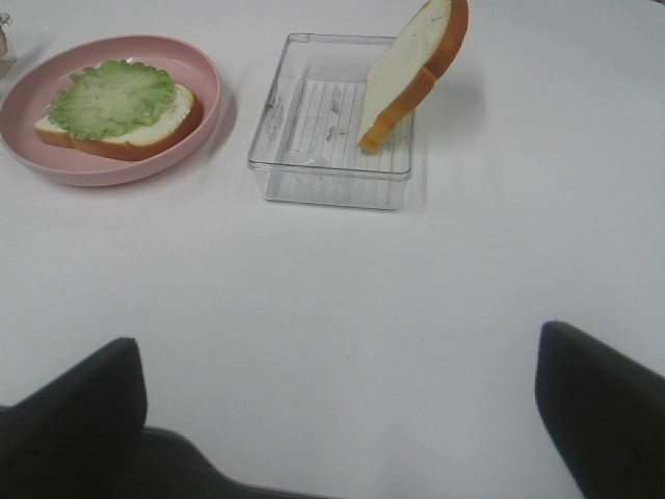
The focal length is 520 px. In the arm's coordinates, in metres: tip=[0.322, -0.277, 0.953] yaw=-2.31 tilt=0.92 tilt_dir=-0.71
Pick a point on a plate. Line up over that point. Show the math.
Plate: at (63, 165)
Spot straight below the gripper: (337, 480)
Error right in the picture ≈ -0.245 m
Error up in the picture ≈ 0.264 m
Picture right, in the arm's axes = (cos(yaw), sin(yaw)) = (cos(-2.31), sin(-2.31)) = (-0.674, -0.739)
Picture up, in the arm's axes = (-sin(yaw), cos(yaw)) = (0.739, -0.674)
Move = error right × picture right + error up × picture up = -0.245 × (-0.674, -0.739) + 0.264 × (0.739, -0.674) = (0.360, 0.003) m
New position = tip + move = (0.322, -0.277) + (0.360, 0.003) = (0.682, -0.274) m
Distance to move = √(0.360² + 0.003²) = 0.360 m
Already lined up (within 0.02 m)? 0.360 ≥ 0.02, so no
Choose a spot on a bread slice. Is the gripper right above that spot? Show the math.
Bread slice: at (405, 73)
Spot straight below the gripper: (337, 480)
Error right in the picture ≈ 0.061 m
Error up in the picture ≈ 0.300 m
Picture right, in the arm's axes = (cos(yaw), sin(yaw)) = (cos(-2.31), sin(-2.31)) = (-0.674, -0.739)
Picture up, in the arm's axes = (-sin(yaw), cos(yaw)) = (0.739, -0.674)
Move = error right × picture right + error up × picture up = 0.061 × (-0.674, -0.739) + 0.300 × (0.739, -0.674) = (0.181, -0.247) m
New position = tip + move = (0.322, -0.277) + (0.181, -0.247) = (0.503, -0.524) m
Distance to move = √(0.181² + (-0.247)²) = 0.306 m
Lined up (within 0.02 m)? 0.306 ≥ 0.02, so no
